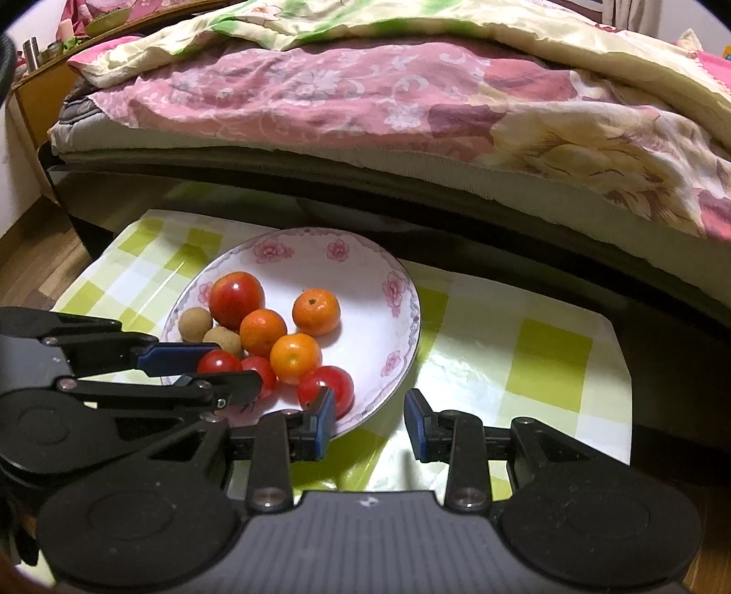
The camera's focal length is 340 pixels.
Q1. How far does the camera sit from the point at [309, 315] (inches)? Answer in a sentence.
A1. Along the camera's viewing axis, the point at [309, 315] is 8.8 inches out.

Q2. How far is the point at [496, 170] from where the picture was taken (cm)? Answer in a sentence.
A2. The point at [496, 170] has a depth from the camera of 18.0 centimeters.

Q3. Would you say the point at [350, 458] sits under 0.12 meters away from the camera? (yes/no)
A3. no

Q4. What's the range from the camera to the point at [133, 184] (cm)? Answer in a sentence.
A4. The camera sees the point at [133, 184] at a depth of 37.1 centimeters.

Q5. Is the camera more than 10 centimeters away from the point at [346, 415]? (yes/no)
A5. yes

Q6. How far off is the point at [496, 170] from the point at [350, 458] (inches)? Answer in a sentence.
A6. A straight line from the point at [350, 458] to the point at [496, 170] would be 7.6 inches long.

